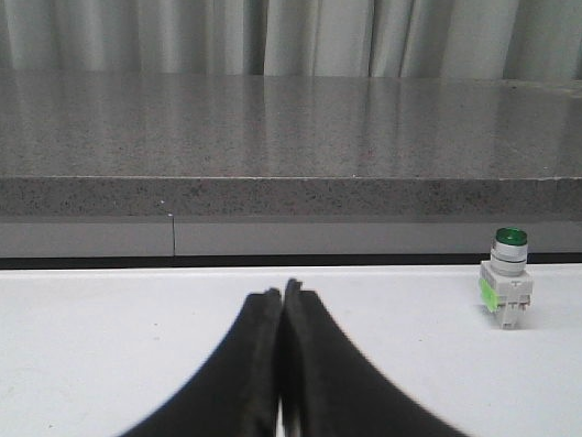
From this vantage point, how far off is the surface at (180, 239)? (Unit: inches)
Maybe 21.0 inches.
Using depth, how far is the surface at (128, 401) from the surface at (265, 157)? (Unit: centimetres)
Straight line: 28.2 centimetres.
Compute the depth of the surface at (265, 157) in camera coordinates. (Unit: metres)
The depth is 0.561 metres.
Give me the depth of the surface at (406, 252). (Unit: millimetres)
It's about 560 millimetres away.
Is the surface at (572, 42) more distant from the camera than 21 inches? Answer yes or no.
Yes.
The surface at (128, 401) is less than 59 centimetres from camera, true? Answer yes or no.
Yes.
